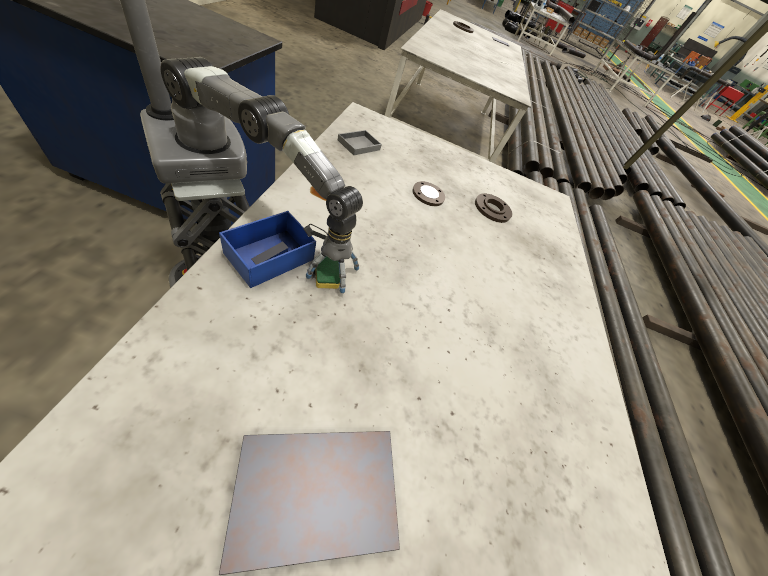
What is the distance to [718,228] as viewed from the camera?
154.46 inches

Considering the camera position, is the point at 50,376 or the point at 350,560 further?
the point at 50,376

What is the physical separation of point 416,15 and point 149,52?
319.17 inches

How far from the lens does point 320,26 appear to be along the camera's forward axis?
491.3cm

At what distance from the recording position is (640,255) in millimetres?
3382

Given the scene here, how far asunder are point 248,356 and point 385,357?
32.7 centimetres

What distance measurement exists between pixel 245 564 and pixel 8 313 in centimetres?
174.7

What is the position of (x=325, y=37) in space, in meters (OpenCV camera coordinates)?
(-0.913, -3.911, 4.671)

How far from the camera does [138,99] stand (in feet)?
4.305

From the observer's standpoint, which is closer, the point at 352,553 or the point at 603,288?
the point at 352,553

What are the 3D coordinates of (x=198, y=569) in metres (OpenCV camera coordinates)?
(-0.292, 0.443, 0.471)

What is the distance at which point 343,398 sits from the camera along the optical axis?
0.686 metres

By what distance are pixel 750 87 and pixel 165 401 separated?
84.175 ft

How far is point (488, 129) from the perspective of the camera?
4.332 m

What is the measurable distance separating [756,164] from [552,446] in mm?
11261

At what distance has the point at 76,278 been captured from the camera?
152.6 cm

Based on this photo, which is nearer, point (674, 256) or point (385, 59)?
point (674, 256)

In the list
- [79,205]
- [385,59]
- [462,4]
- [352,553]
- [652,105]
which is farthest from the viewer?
[462,4]

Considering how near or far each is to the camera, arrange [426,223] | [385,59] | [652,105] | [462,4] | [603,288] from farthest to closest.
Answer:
1. [462,4]
2. [652,105]
3. [385,59]
4. [603,288]
5. [426,223]

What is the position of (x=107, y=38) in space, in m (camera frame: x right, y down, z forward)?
(-1.048, -0.946, 1.134)

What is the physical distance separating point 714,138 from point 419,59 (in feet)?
36.216

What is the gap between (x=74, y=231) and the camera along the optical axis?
1669 millimetres

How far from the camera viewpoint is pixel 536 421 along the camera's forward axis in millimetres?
790
